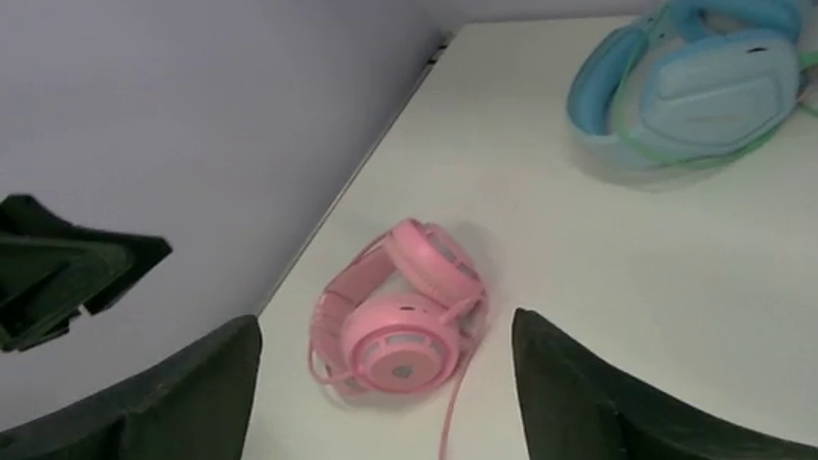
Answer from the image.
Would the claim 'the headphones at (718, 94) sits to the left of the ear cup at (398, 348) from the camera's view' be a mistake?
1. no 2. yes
2
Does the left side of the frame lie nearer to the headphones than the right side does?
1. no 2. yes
1
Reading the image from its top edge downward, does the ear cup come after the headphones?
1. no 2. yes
2
